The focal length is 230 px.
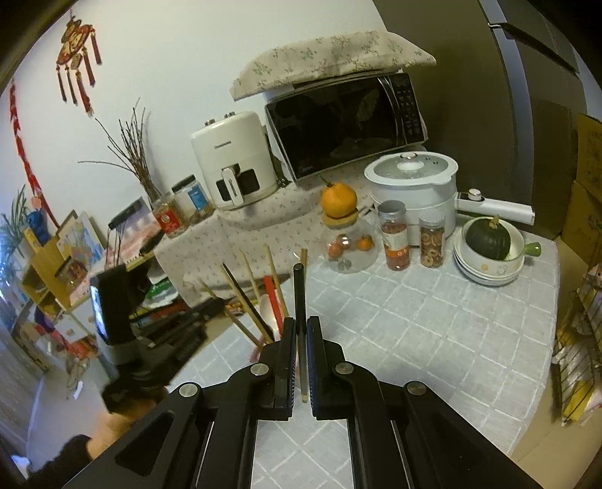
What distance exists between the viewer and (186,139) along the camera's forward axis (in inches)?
30.01

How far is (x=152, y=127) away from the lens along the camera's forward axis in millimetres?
696

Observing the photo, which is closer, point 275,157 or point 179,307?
point 275,157

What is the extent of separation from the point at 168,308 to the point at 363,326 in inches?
34.12

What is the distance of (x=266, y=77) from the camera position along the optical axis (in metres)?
0.420

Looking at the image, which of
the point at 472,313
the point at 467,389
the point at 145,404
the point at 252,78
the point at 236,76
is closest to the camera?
the point at 145,404

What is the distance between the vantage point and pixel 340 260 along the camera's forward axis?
56.8 centimetres

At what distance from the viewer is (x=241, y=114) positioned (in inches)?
22.47

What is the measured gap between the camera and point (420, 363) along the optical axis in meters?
0.318

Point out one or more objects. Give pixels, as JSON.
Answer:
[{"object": "black chopstick", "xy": [300, 297]}]

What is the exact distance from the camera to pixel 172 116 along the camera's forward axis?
69.2 cm

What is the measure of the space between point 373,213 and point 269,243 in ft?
1.160

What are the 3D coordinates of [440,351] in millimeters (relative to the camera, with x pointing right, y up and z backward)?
(230, -144, -317)

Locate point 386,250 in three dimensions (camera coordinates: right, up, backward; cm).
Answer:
(18.0, 2.9, -47.3)

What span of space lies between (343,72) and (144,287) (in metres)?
1.133

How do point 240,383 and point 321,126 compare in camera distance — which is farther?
point 321,126

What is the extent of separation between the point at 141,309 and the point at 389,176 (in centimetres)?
109.6

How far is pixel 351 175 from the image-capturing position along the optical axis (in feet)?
2.240
